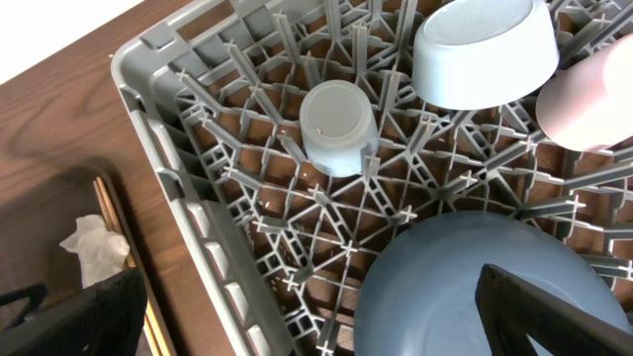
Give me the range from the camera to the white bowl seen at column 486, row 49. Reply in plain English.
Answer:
Along the camera's viewing axis, the white bowl seen at column 486, row 49 is 233 millimetres out.
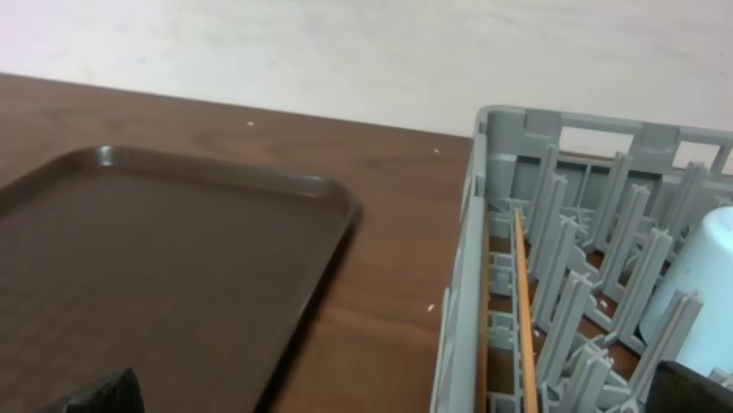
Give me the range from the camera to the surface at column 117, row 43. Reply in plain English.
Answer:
Along the camera's viewing axis, the surface at column 117, row 43 is 670 millimetres out.
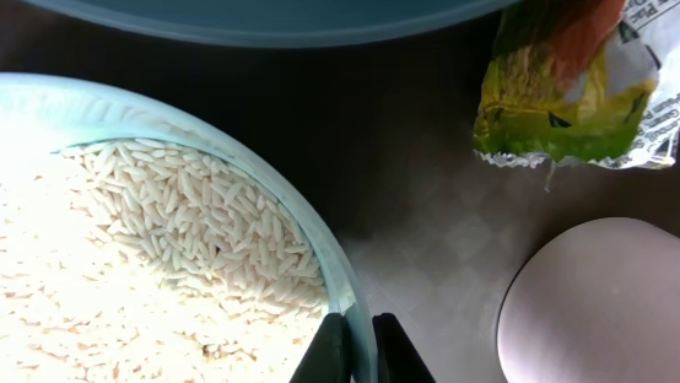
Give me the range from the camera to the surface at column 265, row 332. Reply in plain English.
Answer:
Along the camera's viewing axis, the surface at column 265, row 332 is 102 millimetres out.
